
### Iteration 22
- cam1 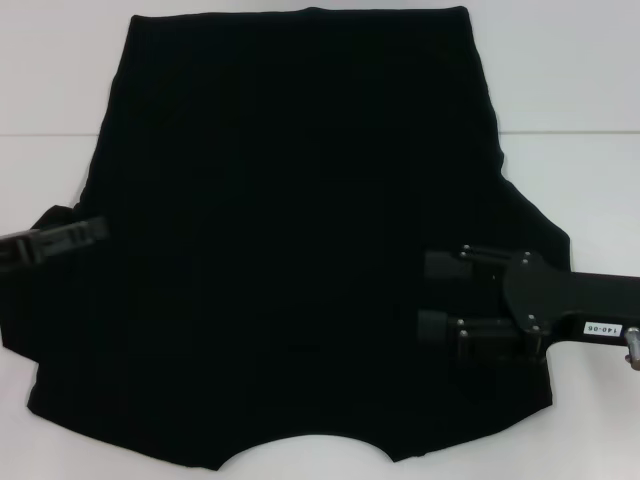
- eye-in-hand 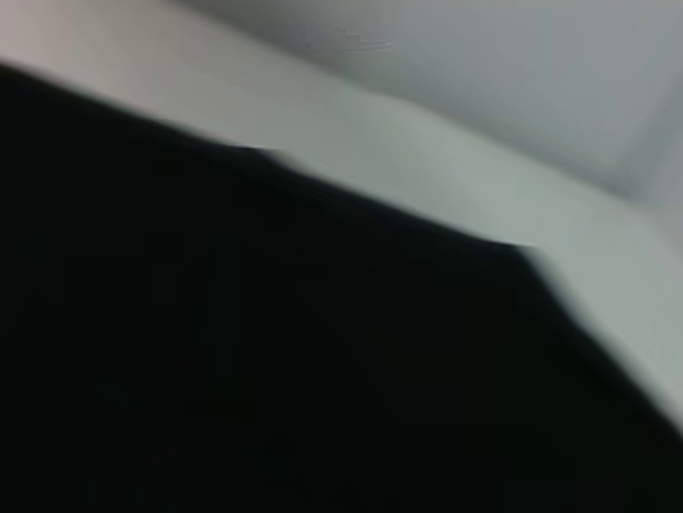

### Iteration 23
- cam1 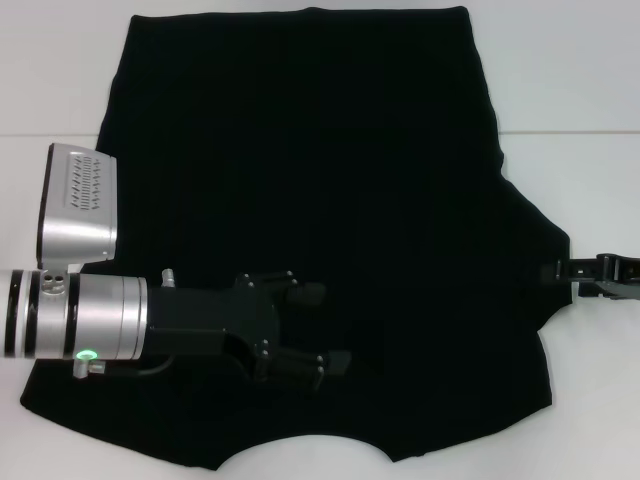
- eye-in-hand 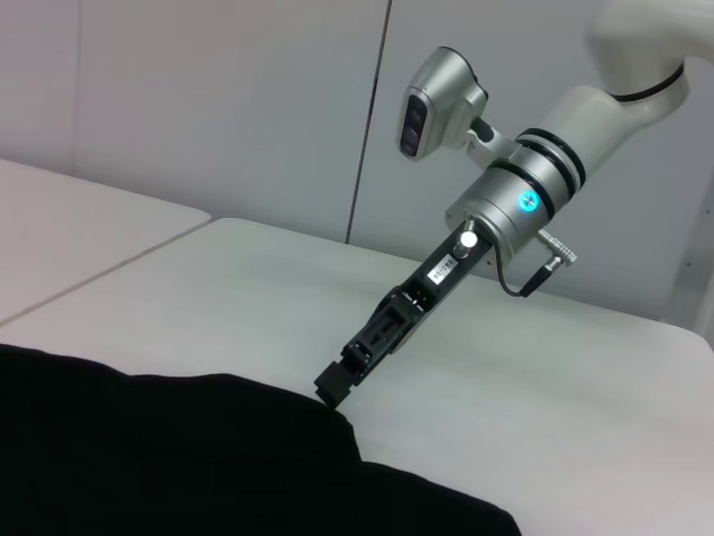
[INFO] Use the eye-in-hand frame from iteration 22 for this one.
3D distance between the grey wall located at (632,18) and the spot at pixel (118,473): 942 mm
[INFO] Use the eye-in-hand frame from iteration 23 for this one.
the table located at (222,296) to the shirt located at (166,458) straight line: 268 mm
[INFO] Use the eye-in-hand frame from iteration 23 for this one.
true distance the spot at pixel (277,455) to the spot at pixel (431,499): 91 mm
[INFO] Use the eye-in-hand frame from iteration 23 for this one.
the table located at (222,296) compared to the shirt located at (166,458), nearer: the shirt
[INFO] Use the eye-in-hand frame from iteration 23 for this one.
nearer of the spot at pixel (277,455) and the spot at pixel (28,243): the spot at pixel (277,455)
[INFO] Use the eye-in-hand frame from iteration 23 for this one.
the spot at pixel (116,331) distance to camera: 531 mm
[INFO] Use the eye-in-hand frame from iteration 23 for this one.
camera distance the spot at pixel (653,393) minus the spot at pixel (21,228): -92 mm
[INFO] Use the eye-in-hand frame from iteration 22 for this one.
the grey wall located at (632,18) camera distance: 1153 mm
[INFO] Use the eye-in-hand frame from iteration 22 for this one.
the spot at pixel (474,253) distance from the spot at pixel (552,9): 458 mm
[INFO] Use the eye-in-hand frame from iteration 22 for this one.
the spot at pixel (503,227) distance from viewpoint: 853 mm
